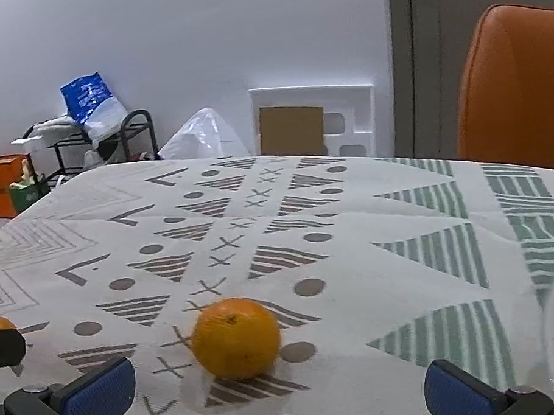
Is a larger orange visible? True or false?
True
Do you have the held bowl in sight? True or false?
False
